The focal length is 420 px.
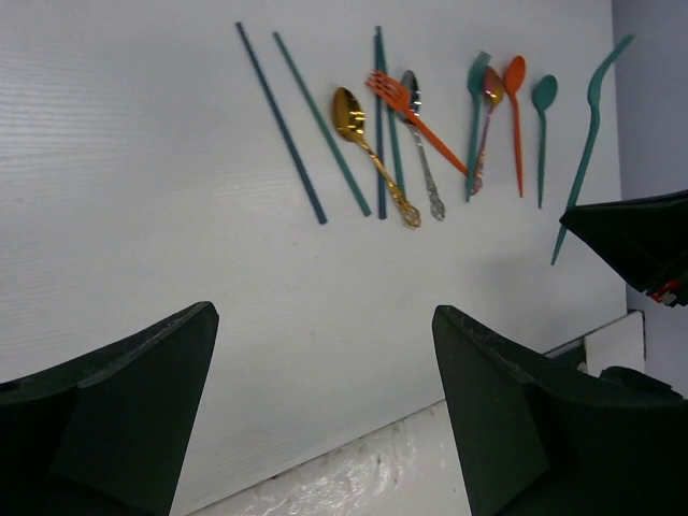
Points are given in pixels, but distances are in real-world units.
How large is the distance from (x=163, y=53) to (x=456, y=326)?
0.32m

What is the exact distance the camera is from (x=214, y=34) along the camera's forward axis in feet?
1.12

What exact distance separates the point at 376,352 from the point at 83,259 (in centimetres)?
27.9

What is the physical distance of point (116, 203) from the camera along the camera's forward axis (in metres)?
0.31

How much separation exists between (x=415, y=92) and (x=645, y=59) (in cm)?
49.5

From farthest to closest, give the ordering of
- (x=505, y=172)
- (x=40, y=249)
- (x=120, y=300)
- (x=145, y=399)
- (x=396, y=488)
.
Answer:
(x=505, y=172), (x=396, y=488), (x=120, y=300), (x=40, y=249), (x=145, y=399)

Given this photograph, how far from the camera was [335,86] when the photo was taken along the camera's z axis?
402mm

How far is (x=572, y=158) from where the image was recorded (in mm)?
609

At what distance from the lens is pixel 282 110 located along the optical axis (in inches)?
14.77

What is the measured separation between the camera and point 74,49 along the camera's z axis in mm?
293

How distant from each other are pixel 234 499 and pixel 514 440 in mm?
353

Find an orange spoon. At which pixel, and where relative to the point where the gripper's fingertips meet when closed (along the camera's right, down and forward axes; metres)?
[515,86], offset (0.226, -0.241, 0.374)

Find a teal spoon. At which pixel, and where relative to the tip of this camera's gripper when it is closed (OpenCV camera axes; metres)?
(543,102), offset (0.278, -0.233, 0.407)

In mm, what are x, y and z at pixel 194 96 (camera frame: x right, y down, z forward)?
(-117, -135, 336)

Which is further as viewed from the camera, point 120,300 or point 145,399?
point 120,300

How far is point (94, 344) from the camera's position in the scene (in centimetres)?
30.5

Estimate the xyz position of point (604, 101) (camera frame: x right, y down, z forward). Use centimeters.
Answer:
(41.6, -25.5, 65.1)

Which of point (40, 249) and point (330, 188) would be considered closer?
point (40, 249)

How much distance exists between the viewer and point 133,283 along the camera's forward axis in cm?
31.8
